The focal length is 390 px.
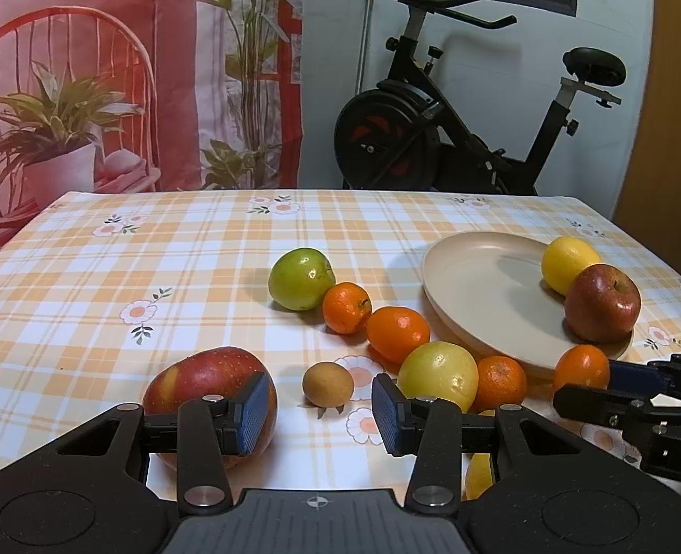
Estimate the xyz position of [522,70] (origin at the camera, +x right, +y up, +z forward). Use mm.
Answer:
(687, 771, 1187)

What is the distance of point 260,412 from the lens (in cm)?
11.8

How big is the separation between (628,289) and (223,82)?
2.712ft

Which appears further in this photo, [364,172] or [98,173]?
[364,172]

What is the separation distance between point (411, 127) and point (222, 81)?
2.412ft

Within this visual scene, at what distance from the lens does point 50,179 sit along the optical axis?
1.554ft

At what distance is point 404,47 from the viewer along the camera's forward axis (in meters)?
1.185

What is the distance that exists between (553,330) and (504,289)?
6.0 cm

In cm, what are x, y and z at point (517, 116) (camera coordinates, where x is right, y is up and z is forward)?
(67.7, 60.9, 127.6)

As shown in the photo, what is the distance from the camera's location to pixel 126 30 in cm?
49.1

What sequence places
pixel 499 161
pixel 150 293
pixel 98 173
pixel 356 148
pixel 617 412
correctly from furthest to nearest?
pixel 356 148
pixel 499 161
pixel 98 173
pixel 150 293
pixel 617 412

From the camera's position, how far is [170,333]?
25.8cm

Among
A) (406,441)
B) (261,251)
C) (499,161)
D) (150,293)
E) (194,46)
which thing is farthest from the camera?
(499,161)

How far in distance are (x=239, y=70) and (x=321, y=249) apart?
641 mm

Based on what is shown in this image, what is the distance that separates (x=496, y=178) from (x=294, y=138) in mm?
652

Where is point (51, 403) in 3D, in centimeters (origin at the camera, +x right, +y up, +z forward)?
(-18.4, -8.0, 18.7)

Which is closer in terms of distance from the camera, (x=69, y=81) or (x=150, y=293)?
(x=150, y=293)

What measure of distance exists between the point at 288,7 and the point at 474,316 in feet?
3.045

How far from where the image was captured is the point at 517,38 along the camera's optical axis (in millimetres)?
1139

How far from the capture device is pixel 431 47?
44.25 inches

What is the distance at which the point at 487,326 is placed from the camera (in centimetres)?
28.1

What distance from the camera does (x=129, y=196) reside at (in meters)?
0.480
